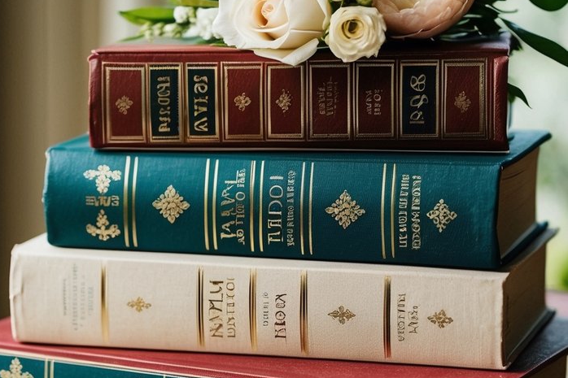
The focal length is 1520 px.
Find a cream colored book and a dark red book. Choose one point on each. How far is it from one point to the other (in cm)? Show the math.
Cream colored book: at (275, 306), depth ~ 70.0 cm
Dark red book: at (300, 97), depth ~ 70.2 cm
Difference across the image ~ 9.7 cm
Depth difference = 70.2 - 70.0 = 0.2 cm
Straight-line distance = sqrt(difference across the image**2 + depth difference**2) = sqrt(9.7**2 + 0.2**2) = 9.7 cm
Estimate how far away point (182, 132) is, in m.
0.72
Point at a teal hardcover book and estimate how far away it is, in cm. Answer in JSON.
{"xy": [297, 202], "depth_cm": 69.7}
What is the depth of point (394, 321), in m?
0.69
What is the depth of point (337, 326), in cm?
69.4
